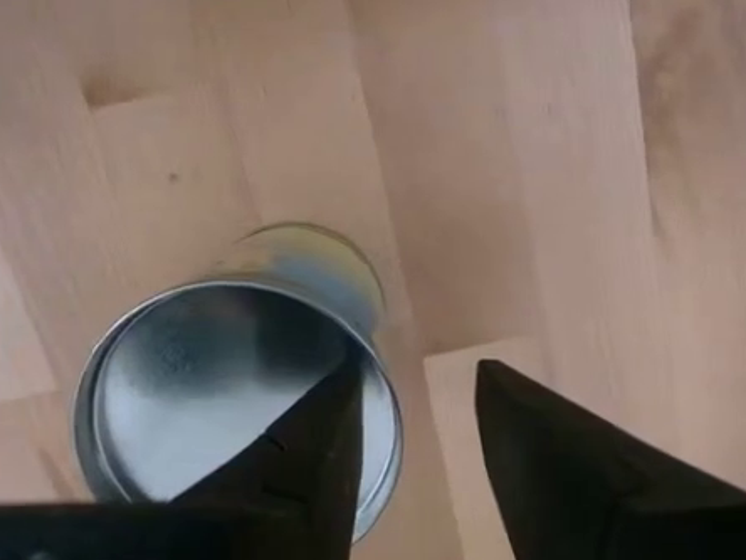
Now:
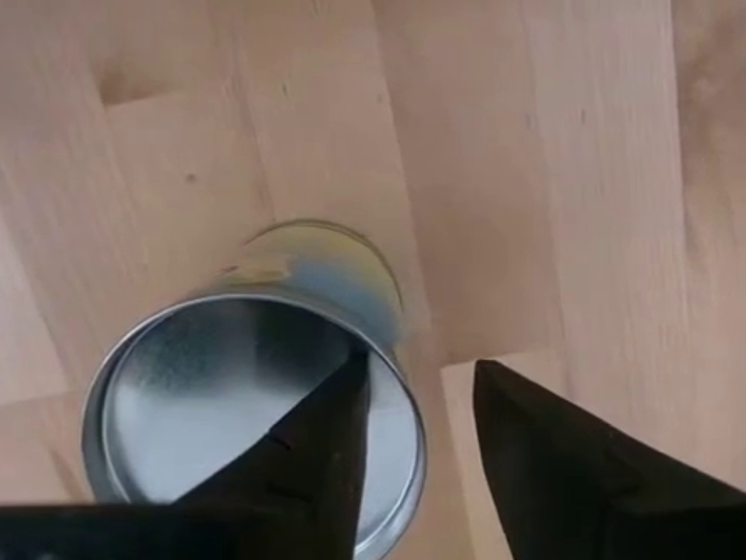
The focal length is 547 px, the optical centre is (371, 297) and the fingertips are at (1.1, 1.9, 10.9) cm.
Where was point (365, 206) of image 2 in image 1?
[345, 202]
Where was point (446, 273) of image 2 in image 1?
[425, 266]
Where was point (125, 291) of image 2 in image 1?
[112, 291]
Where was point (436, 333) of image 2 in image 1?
[417, 324]
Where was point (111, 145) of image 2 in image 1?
[98, 147]
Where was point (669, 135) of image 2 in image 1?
[633, 127]
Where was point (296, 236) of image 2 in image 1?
[281, 236]
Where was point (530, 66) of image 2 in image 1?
[498, 64]
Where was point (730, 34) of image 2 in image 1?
[686, 29]
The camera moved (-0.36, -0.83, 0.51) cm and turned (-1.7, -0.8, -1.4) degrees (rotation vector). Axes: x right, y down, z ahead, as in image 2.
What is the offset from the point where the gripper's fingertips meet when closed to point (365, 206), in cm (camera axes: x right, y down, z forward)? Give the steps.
Match in image 1: (345, 202)
Lens distortion: small
Corrected for the turn = (345, 202) rotated by (1.7, 0.8, 1.4) degrees = (355, 185)
Parallax in y = 185 - 206 = -21 px
Pixels from centre = 185 - 297 = -112 px
Depth = (focal length * move down - pixels from centre * move ahead) / parallax = (547 * (-0.83) - (-112) * 0.51) / (-21) = (-454.01 - (-57.12)) / (-21) = -396.89 / (-21) = 18.9 cm
Right of the camera = (x - centre x) * depth / focal length = (365 - 371) * 18.9 / 547 = -0.2 cm
Down from the camera = (y - centre y) * depth / focal length = (206 - 297) * 18.9 / 547 = -3.1 cm
Offset = (right, down, depth) - fingertips = (-0.2, -3.1, 18.9) - (1.1, 1.9, 10.9) = (-1.3, -5.0, 8.0) cm
Between the fingers? no
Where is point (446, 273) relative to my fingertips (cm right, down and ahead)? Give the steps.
Match in image 1: (425, 266)
Lens distortion: small
Corrected for the turn = (425, 266) rotated by (1.7, 0.8, 1.4) degrees = (434, 251)
Parallax in y = 251 - 273 = -22 px
Pixels from centre = 251 - 297 = -46 px
Depth = (focal length * move down - pixels from centre * move ahead) / parallax = (547 * (-0.83) - (-46) * 0.51) / (-22) = (-454.01 - (-23.46)) / (-22) = -430.55 / (-22) = 19.6 cm
Right of the camera = (x - centre x) * depth / focal length = (446 - 371) * 19.6 / 547 = 2.7 cm
Down from the camera = (y - centre y) * depth / focal length = (273 - 297) * 19.6 / 547 = -0.9 cm
Offset = (right, down, depth) - fingertips = (2.7, -0.9, 19.6) - (1.1, 1.9, 10.9) = (1.6, -2.8, 8.7) cm
Between the fingers? no
